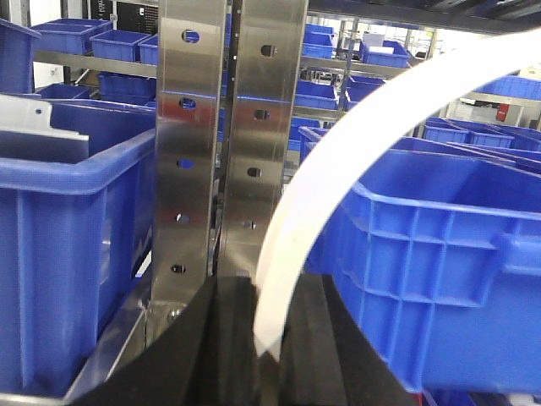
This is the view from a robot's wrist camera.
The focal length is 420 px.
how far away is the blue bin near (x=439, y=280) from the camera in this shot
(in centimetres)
33.4 centimetres or so.
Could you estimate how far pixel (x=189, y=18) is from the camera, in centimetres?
Maybe 28.9 centimetres.
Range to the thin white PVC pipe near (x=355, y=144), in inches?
About 3.8 inches from the camera.
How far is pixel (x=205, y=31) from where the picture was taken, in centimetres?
Looks like 29.3 centimetres.
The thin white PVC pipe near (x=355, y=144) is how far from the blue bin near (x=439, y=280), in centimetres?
Estimated: 28.1 centimetres.
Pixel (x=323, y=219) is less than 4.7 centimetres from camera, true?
no
